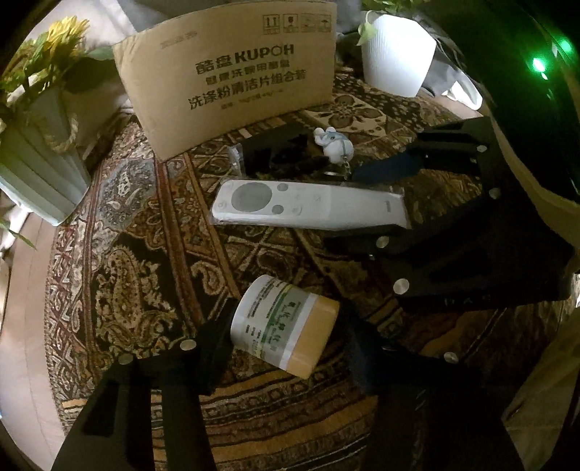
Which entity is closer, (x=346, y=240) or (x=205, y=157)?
(x=346, y=240)

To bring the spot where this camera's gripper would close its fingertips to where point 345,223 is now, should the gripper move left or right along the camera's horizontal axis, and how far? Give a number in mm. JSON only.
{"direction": "right", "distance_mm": 38}

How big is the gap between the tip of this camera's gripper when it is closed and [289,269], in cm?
2.1

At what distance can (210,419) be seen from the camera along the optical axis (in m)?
0.089

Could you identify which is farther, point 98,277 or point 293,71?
point 293,71

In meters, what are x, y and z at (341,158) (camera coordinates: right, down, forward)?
(0.044, -0.071, 0.169)

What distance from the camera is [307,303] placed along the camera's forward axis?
0.291ft

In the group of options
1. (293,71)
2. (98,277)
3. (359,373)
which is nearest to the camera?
(359,373)

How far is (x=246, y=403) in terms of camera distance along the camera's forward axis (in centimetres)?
9.5

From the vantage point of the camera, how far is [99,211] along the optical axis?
0.576 ft

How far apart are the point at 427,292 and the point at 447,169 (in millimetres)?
89

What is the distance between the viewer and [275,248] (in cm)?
14.2

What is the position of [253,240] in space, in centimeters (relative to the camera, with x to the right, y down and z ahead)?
(-2.2, -0.4, 14.6)

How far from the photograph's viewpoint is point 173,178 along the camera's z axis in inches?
7.35

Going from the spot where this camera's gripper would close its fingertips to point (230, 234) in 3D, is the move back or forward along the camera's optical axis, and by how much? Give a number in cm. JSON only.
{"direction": "forward", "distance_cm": 1.9}

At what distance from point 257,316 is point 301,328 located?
0.018 metres

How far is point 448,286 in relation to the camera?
0.065m

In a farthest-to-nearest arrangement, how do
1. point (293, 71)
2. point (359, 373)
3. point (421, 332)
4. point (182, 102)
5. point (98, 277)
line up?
point (293, 71) → point (182, 102) → point (98, 277) → point (421, 332) → point (359, 373)

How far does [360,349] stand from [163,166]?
0.774 feet

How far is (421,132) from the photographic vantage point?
0.127 meters

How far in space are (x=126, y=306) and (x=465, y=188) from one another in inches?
12.35

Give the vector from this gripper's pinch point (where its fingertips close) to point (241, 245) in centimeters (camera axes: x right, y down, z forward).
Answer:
(-3.0, -3.5, 1.4)

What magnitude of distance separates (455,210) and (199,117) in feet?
0.734

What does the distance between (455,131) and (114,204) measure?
0.305m

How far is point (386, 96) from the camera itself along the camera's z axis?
0.273 m

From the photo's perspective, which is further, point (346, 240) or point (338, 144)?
point (338, 144)

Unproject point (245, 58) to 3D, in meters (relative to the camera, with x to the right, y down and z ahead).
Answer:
(-0.039, -0.177, 0.153)
